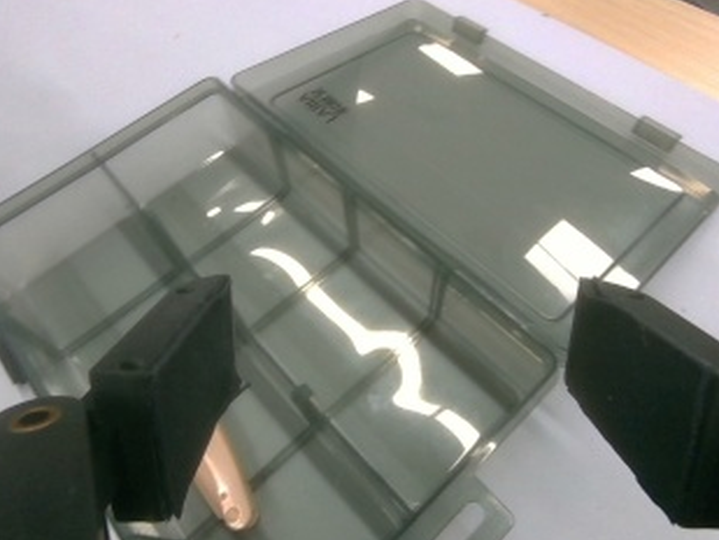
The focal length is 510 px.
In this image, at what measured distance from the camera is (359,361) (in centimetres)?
20.1

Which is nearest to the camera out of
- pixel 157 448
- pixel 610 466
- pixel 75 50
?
pixel 157 448

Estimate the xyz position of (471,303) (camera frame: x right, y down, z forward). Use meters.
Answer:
(0.041, 0.012, 0.184)

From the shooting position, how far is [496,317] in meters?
0.185

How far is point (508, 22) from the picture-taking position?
0.300 m

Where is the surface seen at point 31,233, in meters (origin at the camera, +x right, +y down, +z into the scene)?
(-0.141, -0.016, 0.215)

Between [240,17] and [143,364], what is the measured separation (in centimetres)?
31.2

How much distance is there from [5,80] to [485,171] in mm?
290

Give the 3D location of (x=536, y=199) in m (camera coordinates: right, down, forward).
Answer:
(0.083, -0.033, 0.237)

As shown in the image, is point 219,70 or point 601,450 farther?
point 219,70

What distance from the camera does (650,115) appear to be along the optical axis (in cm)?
25.7

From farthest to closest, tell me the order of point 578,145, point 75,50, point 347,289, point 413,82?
point 75,50 > point 413,82 > point 578,145 > point 347,289

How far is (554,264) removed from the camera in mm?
219

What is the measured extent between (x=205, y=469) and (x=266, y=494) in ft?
0.077

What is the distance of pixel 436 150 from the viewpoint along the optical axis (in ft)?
0.836

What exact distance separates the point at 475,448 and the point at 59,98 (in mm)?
295

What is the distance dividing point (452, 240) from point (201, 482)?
5.54 inches

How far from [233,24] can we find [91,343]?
217 millimetres

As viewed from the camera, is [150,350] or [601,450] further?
[601,450]

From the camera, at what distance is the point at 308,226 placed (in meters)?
0.235

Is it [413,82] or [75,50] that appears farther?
[75,50]

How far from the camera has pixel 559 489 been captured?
17.6 centimetres

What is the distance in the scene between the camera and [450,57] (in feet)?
0.944
